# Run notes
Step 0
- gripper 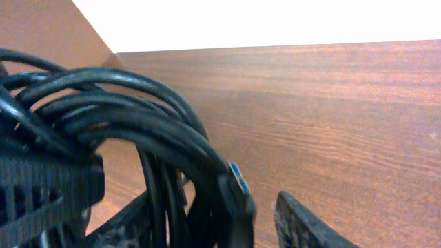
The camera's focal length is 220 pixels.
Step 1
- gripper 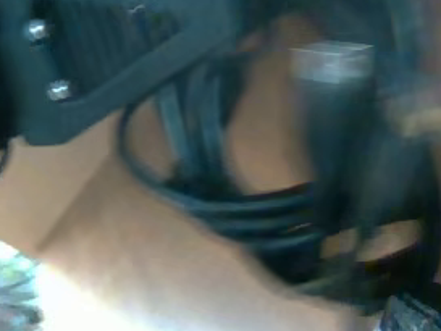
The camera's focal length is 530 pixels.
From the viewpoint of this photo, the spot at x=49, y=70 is 6.3 in away.
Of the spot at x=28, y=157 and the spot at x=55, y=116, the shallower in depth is the spot at x=55, y=116.
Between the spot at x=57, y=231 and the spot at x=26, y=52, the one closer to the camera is the spot at x=26, y=52.
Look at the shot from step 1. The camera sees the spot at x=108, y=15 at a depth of 5.9 in.
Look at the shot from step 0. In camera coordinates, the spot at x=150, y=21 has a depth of 25.0 in.
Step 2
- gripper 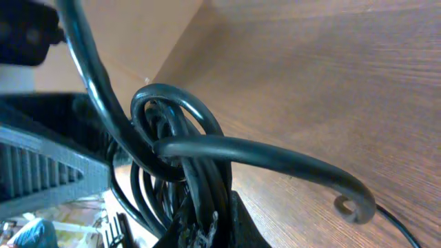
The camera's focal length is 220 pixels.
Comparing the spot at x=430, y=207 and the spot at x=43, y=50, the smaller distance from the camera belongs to the spot at x=43, y=50.
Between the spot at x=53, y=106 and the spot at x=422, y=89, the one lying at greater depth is the spot at x=422, y=89.
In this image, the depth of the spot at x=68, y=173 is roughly 4.5 in.
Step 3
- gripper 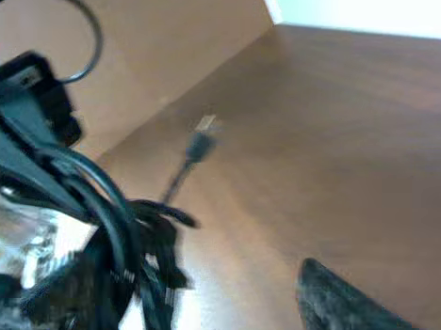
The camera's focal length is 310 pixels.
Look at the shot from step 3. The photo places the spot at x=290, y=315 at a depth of 12.8 in.
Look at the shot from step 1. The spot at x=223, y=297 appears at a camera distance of 19.9 in.
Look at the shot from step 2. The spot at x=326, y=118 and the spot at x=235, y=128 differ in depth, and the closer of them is the spot at x=326, y=118.
